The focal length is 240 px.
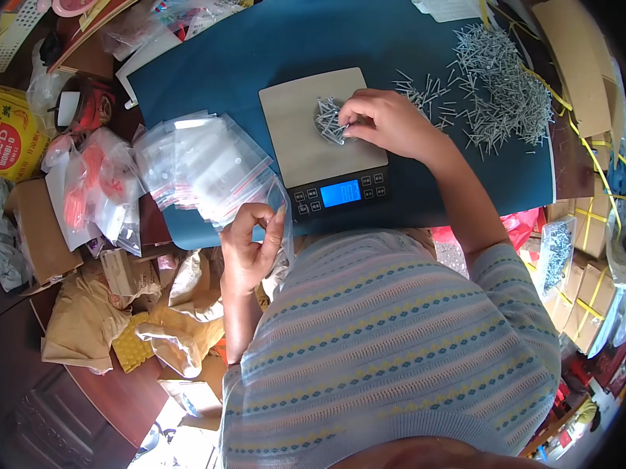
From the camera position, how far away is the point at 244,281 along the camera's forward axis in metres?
0.269

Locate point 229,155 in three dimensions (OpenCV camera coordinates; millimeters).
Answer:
(-135, -130, 363)

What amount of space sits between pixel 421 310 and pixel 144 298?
1285 millimetres

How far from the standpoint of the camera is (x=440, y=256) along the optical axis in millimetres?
930

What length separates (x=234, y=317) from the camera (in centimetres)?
30.7

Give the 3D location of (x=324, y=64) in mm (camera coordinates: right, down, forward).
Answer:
(25, -279, 324)

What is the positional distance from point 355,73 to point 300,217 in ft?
0.805

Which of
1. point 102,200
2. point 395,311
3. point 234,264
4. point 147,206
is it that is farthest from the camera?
point 147,206

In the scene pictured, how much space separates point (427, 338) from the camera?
0.568ft

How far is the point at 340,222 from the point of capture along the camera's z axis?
0.399 meters

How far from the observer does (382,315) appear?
200 millimetres

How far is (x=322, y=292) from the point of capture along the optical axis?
238 millimetres

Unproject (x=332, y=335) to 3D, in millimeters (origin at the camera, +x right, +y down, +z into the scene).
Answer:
(19, 92, 206)

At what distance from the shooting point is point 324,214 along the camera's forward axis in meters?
0.387

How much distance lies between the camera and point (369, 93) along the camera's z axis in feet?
0.779

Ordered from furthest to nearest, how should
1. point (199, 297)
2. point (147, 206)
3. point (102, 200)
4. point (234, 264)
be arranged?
point (199, 297) > point (147, 206) > point (102, 200) > point (234, 264)

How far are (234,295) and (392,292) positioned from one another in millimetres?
190

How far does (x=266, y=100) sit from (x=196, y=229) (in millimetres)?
253

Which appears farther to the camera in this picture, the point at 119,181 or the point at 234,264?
the point at 119,181

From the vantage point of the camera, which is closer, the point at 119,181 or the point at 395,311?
the point at 395,311

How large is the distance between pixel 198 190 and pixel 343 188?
9.51 inches

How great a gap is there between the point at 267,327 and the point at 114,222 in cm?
36.7

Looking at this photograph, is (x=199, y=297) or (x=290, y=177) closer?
(x=290, y=177)
